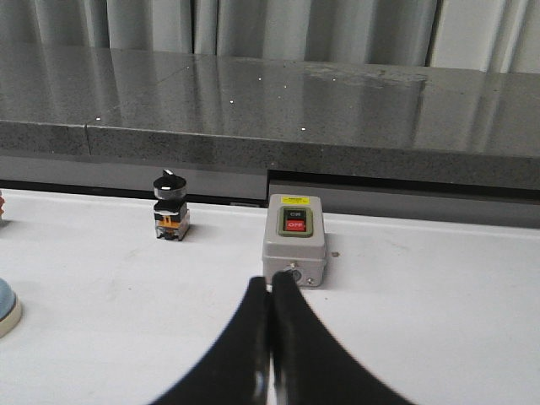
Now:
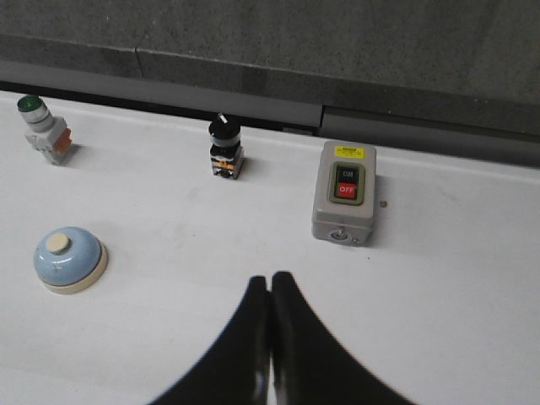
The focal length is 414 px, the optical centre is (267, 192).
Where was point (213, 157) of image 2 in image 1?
[156, 212]
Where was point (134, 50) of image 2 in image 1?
[84, 126]
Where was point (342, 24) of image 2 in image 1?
[280, 114]
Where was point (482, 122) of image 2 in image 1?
[414, 176]
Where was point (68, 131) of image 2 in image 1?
[2, 200]
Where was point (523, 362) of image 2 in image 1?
[514, 385]
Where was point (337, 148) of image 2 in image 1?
[283, 198]
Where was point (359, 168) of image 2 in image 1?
[306, 210]
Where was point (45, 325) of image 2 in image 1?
out of view
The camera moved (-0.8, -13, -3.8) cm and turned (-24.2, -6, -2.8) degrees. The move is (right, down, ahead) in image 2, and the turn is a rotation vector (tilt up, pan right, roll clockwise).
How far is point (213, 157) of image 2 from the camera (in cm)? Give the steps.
Match in image 1: (156, 212)
Lens distortion: small
With the camera's turn undone = (156, 212) rotated by (24.2, 6, 2.8) degrees = (199, 26)
Shift in y = 26 - 157 = -131 px
Pixels from centre = 26 - 192 = -166 px
Depth = (focal length × move down - pixels from centre × move ahead) / shift = (414 × (-13) - (-166) × (-3.8)) / (-131) = (-5382 - 630.8) / (-131) = -6012.8 / (-131) = 45.9 cm
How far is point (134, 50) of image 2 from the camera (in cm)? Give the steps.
Match in image 1: (84, 126)
Lens distortion: small
With the camera's turn undone = (84, 126) rotated by (24.2, 6, 2.8) degrees = (115, -81)
Shift in y = -81 - 50 = -131 px
Pixels from centre = -81 - 192 = -273 px
Depth = (focal length × move down - pixels from centre × move ahead) / shift = (414 × (-13) - (-273) × (-3.8)) / (-131) = (-5382 - 1037.4) / (-131) = -6419.4 / (-131) = 49.0 cm
